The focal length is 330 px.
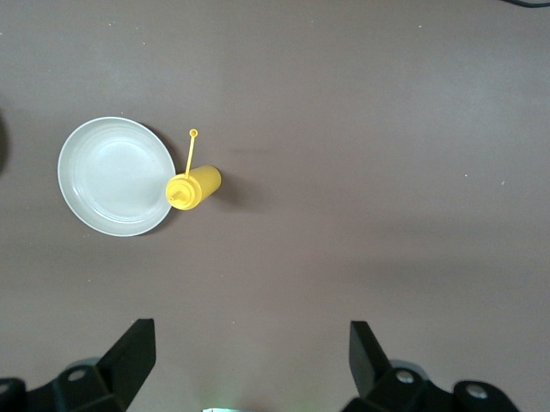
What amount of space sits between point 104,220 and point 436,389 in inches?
23.11

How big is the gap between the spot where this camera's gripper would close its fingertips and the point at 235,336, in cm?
50.6

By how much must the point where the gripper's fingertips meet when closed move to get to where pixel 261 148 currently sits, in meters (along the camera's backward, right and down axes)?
(-0.388, -0.015, -0.158)

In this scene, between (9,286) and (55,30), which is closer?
(55,30)

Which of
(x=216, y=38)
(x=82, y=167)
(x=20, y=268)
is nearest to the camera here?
(x=216, y=38)

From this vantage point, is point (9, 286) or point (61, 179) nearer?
point (61, 179)

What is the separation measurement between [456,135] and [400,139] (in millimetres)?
91

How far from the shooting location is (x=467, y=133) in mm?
539

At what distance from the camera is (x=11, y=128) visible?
0.56m

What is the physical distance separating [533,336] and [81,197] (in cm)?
85.4

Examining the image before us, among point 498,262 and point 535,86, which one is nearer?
point 535,86

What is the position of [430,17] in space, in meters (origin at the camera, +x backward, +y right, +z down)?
(-0.504, 0.234, -0.291)

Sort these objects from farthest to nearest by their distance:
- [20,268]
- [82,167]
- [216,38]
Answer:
[20,268], [82,167], [216,38]

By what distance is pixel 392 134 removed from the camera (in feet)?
1.78

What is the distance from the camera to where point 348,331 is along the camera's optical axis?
0.62 metres

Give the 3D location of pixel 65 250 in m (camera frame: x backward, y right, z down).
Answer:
(-0.604, -0.387, 0.078)

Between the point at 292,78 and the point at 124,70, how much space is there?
0.893 ft

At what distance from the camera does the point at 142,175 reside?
1.849ft

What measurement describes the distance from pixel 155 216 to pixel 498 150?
0.58 metres

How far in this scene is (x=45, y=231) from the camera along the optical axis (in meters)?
0.60

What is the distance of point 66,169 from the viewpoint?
552mm

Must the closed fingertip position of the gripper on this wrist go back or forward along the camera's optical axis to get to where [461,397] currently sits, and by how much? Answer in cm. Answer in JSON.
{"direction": "back", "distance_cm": 6.9}

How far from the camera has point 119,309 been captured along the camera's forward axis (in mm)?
626

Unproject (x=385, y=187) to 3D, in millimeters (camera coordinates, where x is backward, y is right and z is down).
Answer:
(-560, 183, -34)

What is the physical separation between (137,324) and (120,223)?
484mm

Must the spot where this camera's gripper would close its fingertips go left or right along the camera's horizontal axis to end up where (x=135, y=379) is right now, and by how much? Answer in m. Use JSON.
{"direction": "left", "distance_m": 0.045}

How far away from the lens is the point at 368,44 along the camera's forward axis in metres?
0.51
